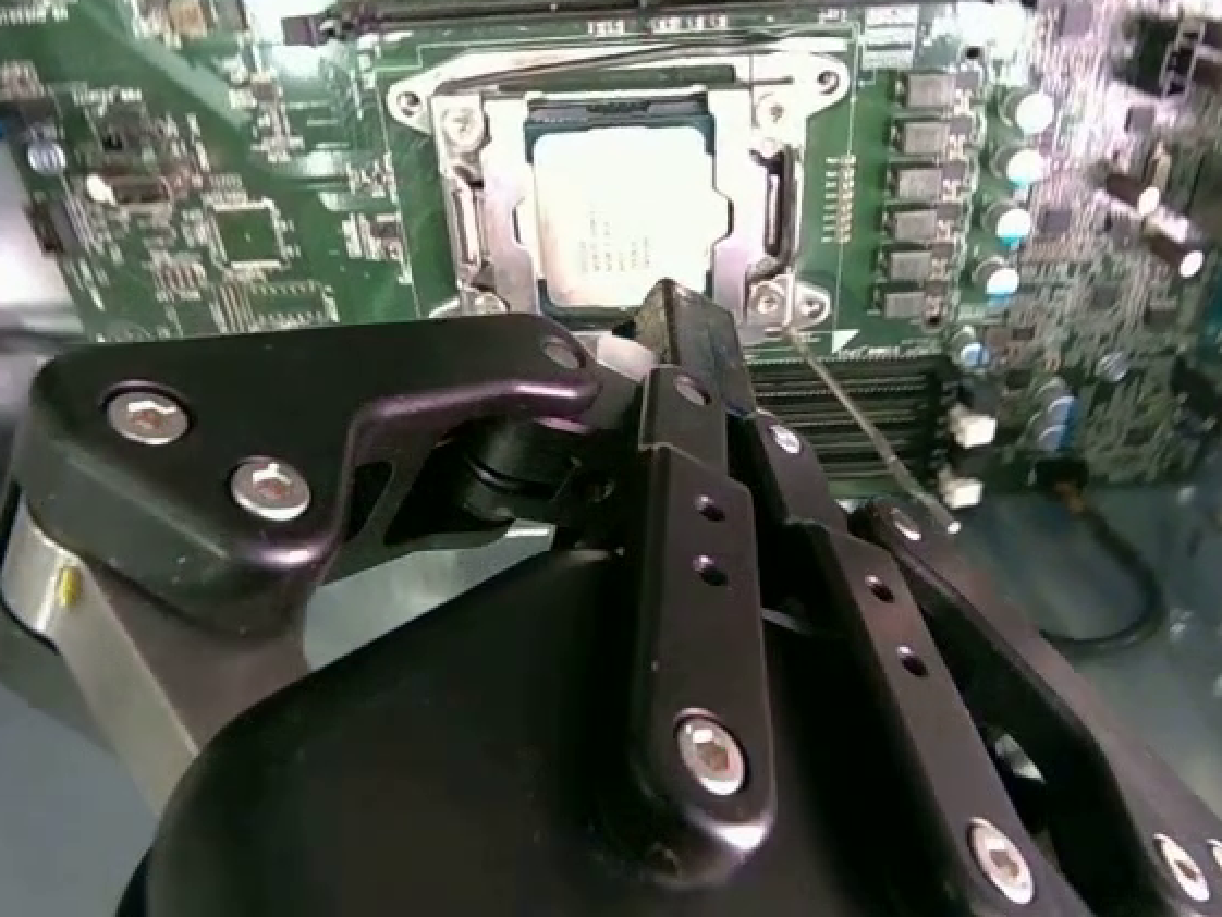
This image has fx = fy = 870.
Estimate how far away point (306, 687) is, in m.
0.064
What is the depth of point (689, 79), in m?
0.193
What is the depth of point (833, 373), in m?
0.232
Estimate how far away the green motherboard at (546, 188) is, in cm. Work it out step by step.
Real span ≈ 28.3 cm
Edges: (27, 188), (1194, 188)
Span in pixels = 1194 - 27 = 1167 px
Distance from the camera = focal length · real span / span in pixels = 870 · 28.3 / 1167 = 21.1 cm
